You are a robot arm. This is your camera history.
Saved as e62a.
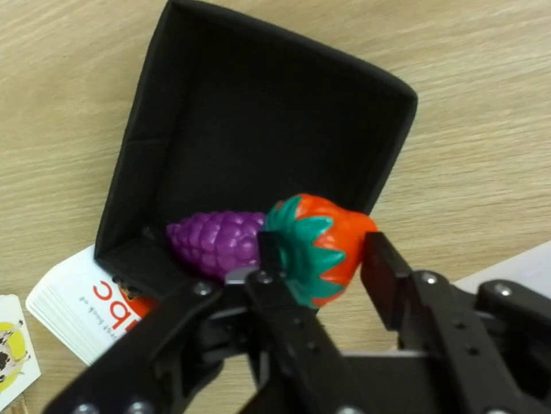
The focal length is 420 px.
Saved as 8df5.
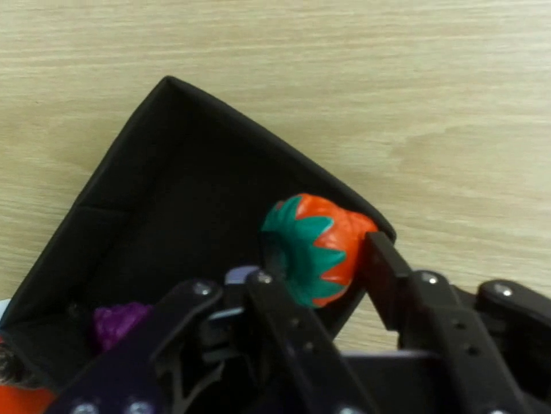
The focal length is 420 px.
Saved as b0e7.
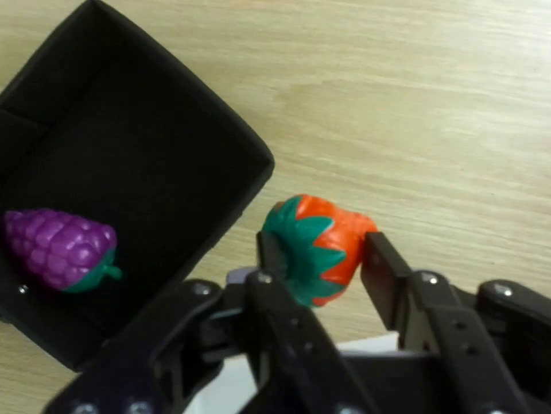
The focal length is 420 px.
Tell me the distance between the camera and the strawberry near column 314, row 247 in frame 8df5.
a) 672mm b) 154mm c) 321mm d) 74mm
b)
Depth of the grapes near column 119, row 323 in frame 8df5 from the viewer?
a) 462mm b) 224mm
b)
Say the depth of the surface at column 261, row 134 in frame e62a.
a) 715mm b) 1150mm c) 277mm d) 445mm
c)
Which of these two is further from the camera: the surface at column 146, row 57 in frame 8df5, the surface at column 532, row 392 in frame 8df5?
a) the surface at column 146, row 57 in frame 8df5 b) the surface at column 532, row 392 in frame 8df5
a)
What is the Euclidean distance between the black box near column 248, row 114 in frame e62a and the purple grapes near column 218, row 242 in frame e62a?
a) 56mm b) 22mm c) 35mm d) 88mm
d)
